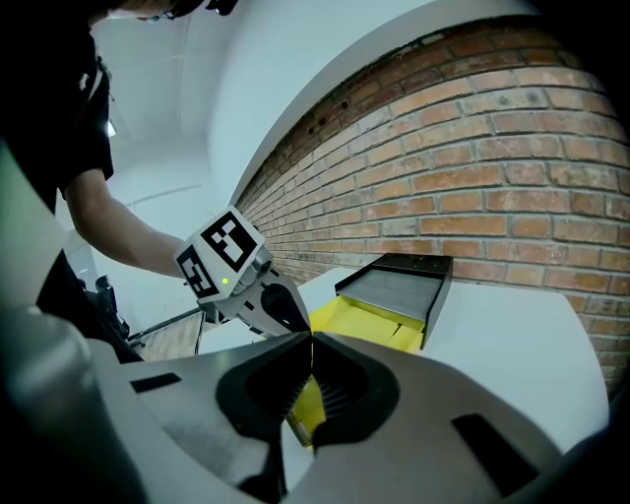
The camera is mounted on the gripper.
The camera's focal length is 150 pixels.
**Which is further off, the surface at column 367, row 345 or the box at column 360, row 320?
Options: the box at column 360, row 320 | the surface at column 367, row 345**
the box at column 360, row 320

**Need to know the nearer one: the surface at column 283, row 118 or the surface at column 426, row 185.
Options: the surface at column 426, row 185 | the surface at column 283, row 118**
the surface at column 426, row 185

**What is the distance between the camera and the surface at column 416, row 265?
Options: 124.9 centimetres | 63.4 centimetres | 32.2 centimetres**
32.2 centimetres

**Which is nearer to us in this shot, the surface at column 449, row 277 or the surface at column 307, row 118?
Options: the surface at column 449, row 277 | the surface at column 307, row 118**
the surface at column 449, row 277

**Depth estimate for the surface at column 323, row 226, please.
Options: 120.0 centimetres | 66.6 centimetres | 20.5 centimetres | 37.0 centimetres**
66.6 centimetres

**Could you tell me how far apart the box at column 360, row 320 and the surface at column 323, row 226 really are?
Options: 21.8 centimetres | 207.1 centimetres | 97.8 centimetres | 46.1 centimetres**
46.1 centimetres

